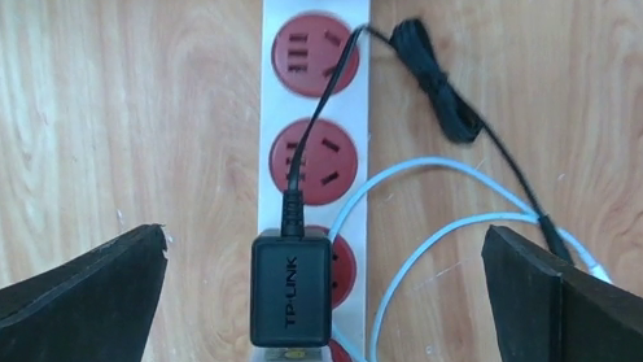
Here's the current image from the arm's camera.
What's the distance from my viewpoint to the black plug adapter? Answer in inches. No need to be exact. Number only.
=> 8
What's the distance from my viewpoint to the white power strip? Answer in inches. No need to be exact. Number only.
=> 9
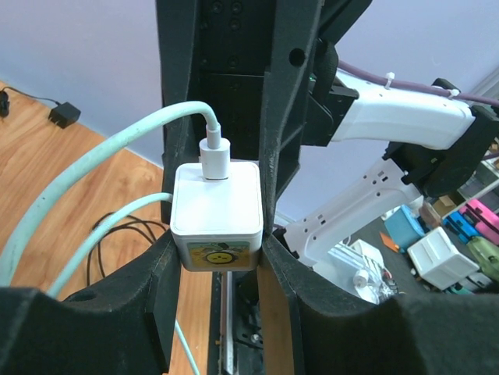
What's the distance from my viewpoint to the charger seen at (217, 197)? Answer in inches. No need to be exact. Number only.
=> 5
What's the distance from my viewpoint to the black adapter plug seen at (64, 115)? Answer in inches. No need to be exact. Number only.
=> 25
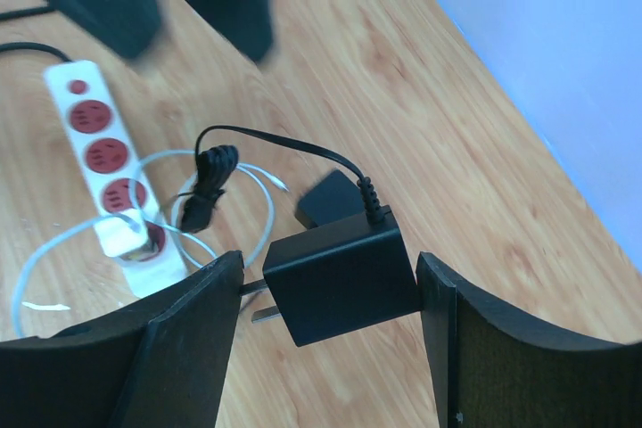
What's the distance from my viewpoint to the black adapter plug seen at (337, 269)? Answer in inches. No need to be exact. Number only.
=> 5
What's the distance from my viewpoint to the white power strip? Answer in inches. No need to be exact. Number only.
=> 14
